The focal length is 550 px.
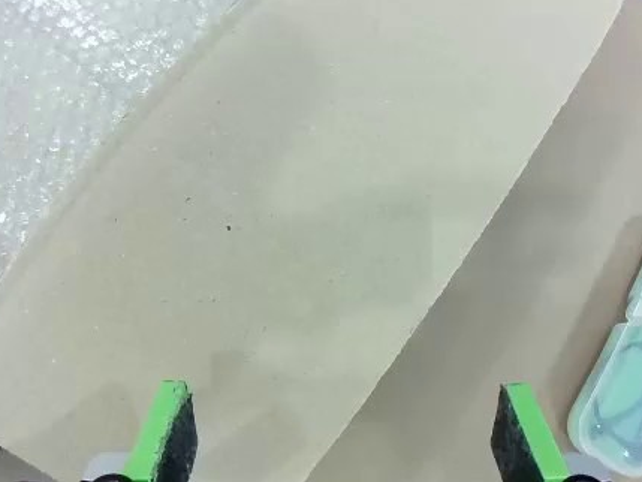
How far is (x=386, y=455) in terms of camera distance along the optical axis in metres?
0.232

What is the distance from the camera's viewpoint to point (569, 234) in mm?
241

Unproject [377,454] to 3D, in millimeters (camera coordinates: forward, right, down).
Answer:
(233, 25, 96)

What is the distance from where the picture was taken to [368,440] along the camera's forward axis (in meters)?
0.235

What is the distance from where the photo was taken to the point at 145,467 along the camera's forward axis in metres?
0.097

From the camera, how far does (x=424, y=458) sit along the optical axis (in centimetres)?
23.0

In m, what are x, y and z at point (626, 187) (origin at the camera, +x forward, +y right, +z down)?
(0.243, 0.152, -0.027)

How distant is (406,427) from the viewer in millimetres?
234

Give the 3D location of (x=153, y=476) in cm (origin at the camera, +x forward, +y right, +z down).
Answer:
(9.5, -3.3, 4.5)

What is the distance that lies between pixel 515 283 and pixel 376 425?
0.091 metres

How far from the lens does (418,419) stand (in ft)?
0.766

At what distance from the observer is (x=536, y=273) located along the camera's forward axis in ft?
0.784

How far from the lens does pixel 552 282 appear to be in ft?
0.780
